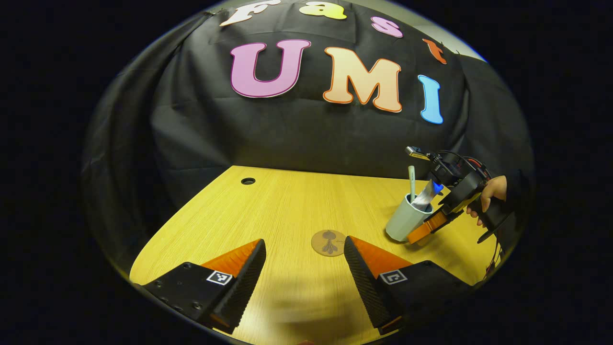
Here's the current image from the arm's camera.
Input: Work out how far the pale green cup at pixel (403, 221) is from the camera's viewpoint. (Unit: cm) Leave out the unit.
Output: 27.4
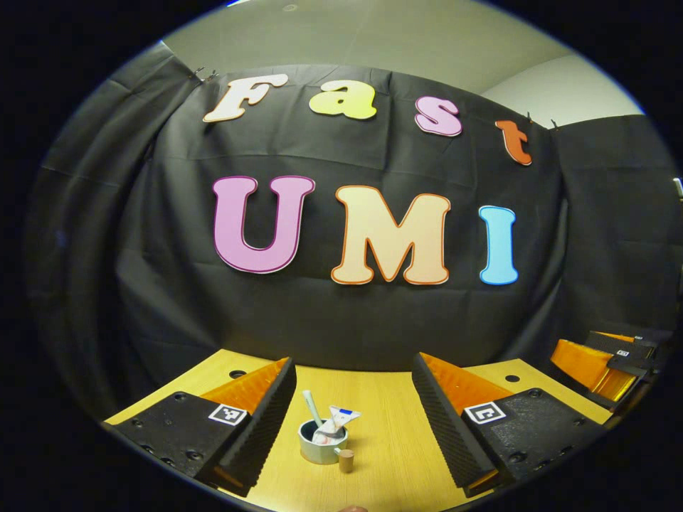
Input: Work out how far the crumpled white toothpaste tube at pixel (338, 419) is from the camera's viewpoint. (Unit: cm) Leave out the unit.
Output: 25.6
